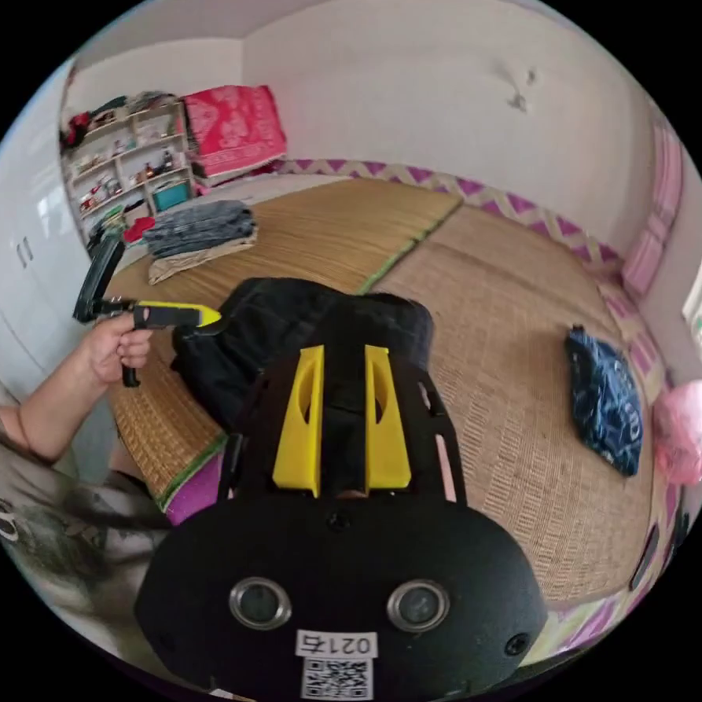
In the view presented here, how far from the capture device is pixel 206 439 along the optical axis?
0.333m

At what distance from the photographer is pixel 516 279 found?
77.3cm

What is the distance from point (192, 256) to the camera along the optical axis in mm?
753

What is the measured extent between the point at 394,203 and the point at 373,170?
4.021 ft

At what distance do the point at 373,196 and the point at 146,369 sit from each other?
177.6 cm

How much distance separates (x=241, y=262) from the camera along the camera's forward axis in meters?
0.746

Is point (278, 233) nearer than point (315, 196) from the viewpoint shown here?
Yes

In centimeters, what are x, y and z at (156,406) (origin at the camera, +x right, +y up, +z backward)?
(-41.7, -11.7, -36.3)

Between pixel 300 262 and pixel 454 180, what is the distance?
2.103 m

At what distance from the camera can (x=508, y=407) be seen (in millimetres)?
400

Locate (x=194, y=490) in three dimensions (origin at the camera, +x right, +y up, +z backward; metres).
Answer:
(-0.264, -0.235, -0.279)

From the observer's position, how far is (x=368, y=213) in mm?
1155

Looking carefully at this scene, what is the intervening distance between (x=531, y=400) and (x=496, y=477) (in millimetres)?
213

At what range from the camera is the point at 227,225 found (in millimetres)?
769

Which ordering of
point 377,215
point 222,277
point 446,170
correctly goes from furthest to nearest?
1. point 446,170
2. point 377,215
3. point 222,277

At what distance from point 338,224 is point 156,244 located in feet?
2.768

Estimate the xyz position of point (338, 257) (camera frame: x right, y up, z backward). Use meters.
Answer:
(-0.044, 0.336, -0.767)

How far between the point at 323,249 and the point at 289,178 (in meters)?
2.326

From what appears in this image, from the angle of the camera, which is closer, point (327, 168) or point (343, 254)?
point (343, 254)

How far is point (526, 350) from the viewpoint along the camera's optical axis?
0.512 metres

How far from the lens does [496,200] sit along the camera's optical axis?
5.360ft

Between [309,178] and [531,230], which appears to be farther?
[309,178]

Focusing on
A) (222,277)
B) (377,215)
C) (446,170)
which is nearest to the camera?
(222,277)
